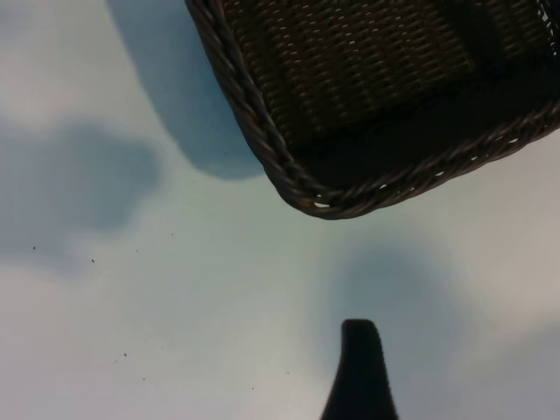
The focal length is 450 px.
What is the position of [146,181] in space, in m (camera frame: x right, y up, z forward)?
(-0.091, 0.011, 0.298)

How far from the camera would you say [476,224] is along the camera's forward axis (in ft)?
1.17

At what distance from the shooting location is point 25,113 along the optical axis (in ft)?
0.93

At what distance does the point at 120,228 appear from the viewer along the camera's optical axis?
291 mm

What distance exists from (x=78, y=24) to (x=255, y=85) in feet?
0.48

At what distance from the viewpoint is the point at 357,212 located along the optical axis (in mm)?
233

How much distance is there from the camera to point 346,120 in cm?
32.2

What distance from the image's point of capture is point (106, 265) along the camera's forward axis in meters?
0.29

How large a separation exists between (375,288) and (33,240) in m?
0.23

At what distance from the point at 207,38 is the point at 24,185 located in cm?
15.0

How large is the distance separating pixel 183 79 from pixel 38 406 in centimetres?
22.1

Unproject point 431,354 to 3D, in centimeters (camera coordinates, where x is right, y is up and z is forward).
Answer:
(10.7, -11.4, 33.5)

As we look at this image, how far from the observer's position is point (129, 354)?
0.28 meters

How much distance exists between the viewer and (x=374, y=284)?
0.33 m

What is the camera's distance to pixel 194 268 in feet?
0.98

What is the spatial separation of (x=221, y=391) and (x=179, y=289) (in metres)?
0.07

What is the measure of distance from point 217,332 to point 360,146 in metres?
0.15

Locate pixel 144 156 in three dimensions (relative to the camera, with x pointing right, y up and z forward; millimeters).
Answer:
(-93, 28, 300)
